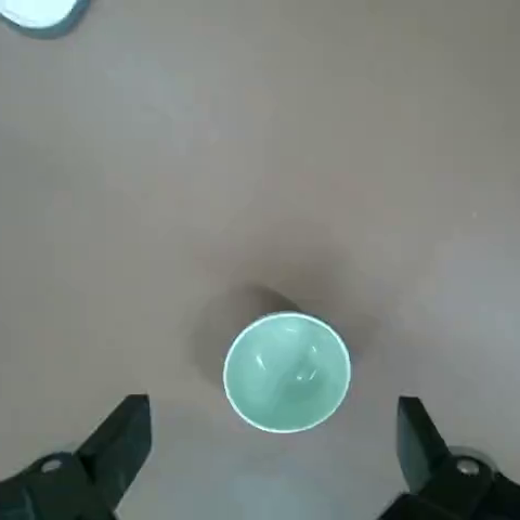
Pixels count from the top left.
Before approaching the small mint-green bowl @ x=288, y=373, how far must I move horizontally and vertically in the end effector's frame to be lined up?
0.3 inches left; 3.8 inches down

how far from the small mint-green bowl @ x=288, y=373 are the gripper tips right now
11.4 inches

